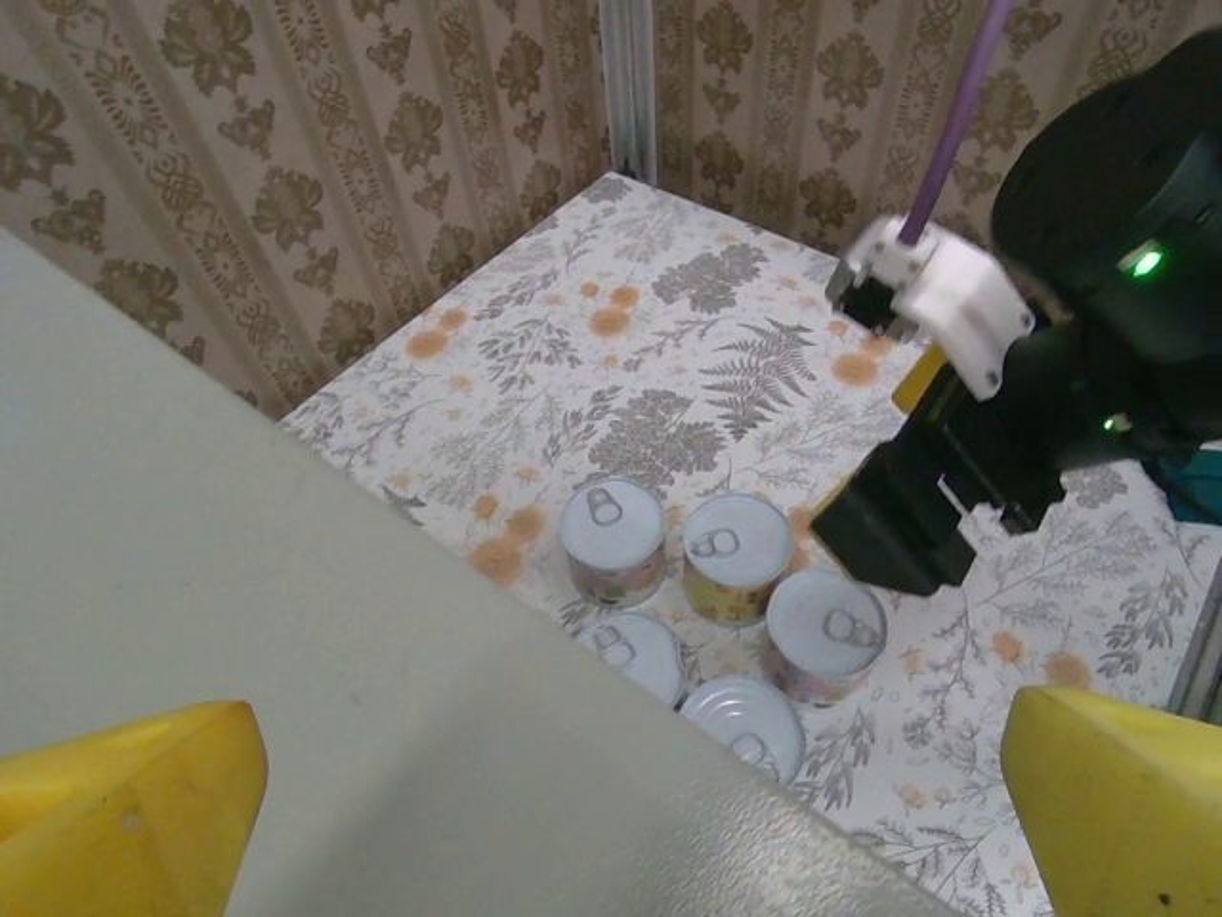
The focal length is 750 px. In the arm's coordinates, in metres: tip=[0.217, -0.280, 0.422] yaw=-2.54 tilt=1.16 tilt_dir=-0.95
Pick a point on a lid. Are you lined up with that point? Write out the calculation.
Lid: pixel (745, 715)
Going straight down, the gripper lands at: (649, 842)
Offset right in the picture ≈ 0.049 m
Offset up in the picture ≈ 0.134 m
Picture right, in the arm's axes = (cos(yaw), sin(yaw)) = (cos(-2.54), sin(-2.54)) = (-0.824, -0.566)
Picture up, in the arm's axes = (-sin(yaw), cos(yaw)) = (0.566, -0.824)
Move = offset right × picture right + offset up × picture up = 0.049 × (-0.824, -0.566) + 0.134 × (0.566, -0.824) = (0.035, -0.138) m
Target = tip + move = (0.217, -0.280) + (0.035, -0.138) = (0.252, -0.418) m
Length of the move = √(0.035² + (-0.138)²) = 0.142 m
Lined up (within 0.02 m)? 0.142 ≥ 0.02, so no
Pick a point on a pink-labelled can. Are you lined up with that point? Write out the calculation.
Pink-labelled can: pixel (825, 621)
Going straight down, the gripper lands at: (649, 842)
Offset right in the picture ≈ 0.107 m
Offset up in the picture ≈ 0.191 m
Picture right, in the arm's axes = (cos(yaw), sin(yaw)) = (cos(-2.54), sin(-2.54)) = (-0.824, -0.566)
Picture up, in the arm's axes = (-sin(yaw), cos(yaw)) = (0.566, -0.824)
Move = offset right × picture right + offset up × picture up = 0.107 × (-0.824, -0.566) + 0.191 × (0.566, -0.824) = (0.020, -0.218) m
Target = tip + move = (0.217, -0.280) + (0.020, -0.218) = (0.237, -0.498) m
Length of the move = √(0.020² + (-0.218)²) = 0.219 m
Lined up (within 0.02 m)? 0.219 ≥ 0.02, so no
